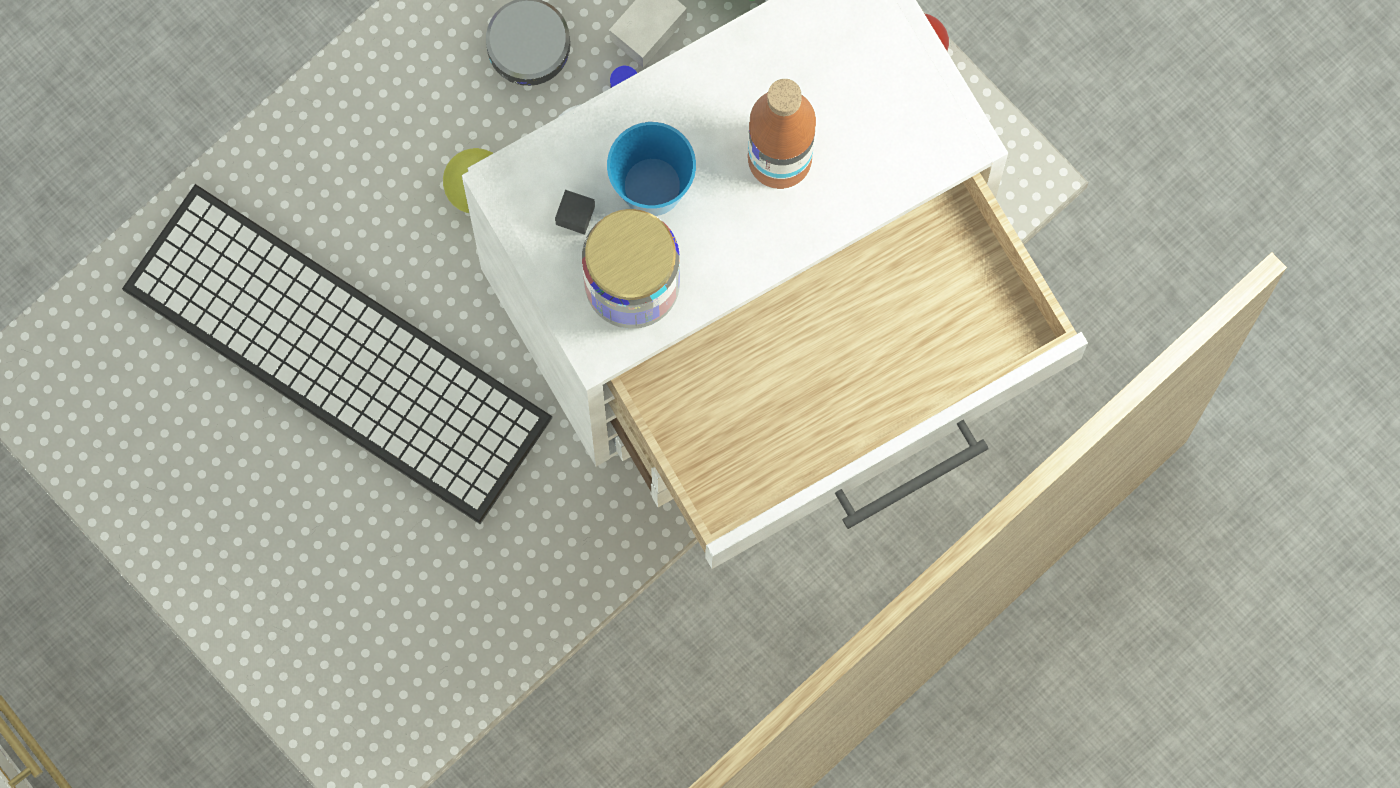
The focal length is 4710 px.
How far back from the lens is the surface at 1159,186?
The camera sees the surface at 1159,186 at a depth of 17.7 ft.

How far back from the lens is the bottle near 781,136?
The camera sees the bottle near 781,136 at a depth of 13.8 ft.

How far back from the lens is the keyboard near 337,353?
The camera sees the keyboard near 337,353 at a depth of 15.5 ft.

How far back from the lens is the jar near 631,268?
The camera sees the jar near 631,268 at a depth of 13.8 ft.

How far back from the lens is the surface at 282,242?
The camera sees the surface at 282,242 at a depth of 15.6 ft.

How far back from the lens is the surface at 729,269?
The camera sees the surface at 729,269 at a depth of 14.3 ft.

